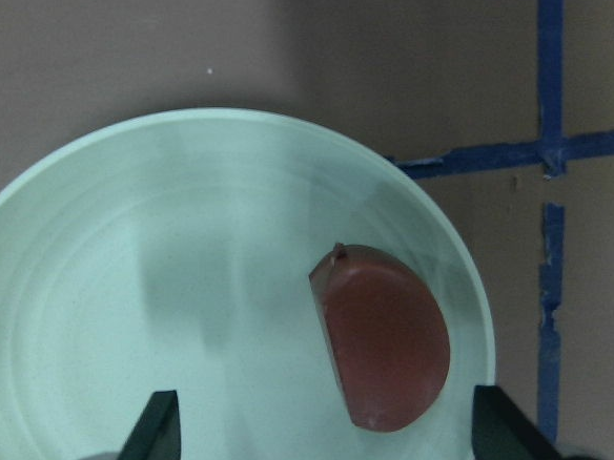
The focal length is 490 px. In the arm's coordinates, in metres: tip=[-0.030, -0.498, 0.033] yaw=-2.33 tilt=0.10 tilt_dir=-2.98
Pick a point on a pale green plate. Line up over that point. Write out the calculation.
Pale green plate: at (140, 265)
Spot straight below the gripper: (308, 355)
Offset right in the picture: about -0.063 m
Offset up in the picture: about 0.041 m
Picture right, in the arm's axes = (cos(yaw), sin(yaw)) = (cos(-2.33), sin(-2.33)) = (-0.688, -0.725)
Picture up, in the arm's axes = (-sin(yaw), cos(yaw)) = (0.725, -0.688)
Move = offset right * picture right + offset up * picture up = -0.063 * (-0.688, -0.725) + 0.041 * (0.725, -0.688) = (0.073, 0.017) m
Goal = tip + move = (-0.030, -0.498) + (0.073, 0.017) = (0.043, -0.481) m
Distance to move = sqrt(0.073^2 + 0.017^2) = 0.075 m
Lined up already (within 0.02 m)? 0.075 >= 0.02, so no
